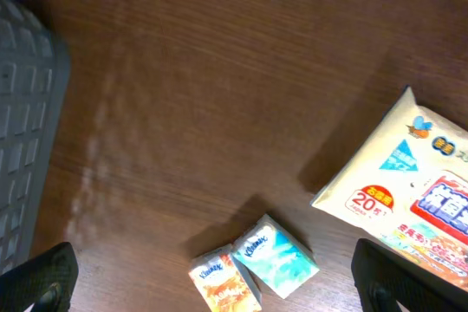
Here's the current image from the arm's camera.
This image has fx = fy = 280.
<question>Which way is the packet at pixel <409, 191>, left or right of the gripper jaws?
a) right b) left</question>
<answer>a</answer>
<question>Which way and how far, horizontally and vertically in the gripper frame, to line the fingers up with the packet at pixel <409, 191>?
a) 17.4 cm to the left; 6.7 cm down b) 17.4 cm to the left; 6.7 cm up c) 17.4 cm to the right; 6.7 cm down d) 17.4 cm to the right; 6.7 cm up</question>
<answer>c</answer>
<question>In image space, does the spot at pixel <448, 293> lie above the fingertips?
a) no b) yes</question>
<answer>a</answer>
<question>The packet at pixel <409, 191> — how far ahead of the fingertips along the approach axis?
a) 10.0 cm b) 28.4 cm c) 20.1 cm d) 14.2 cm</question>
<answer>d</answer>
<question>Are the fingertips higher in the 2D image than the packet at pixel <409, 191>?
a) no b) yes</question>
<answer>a</answer>
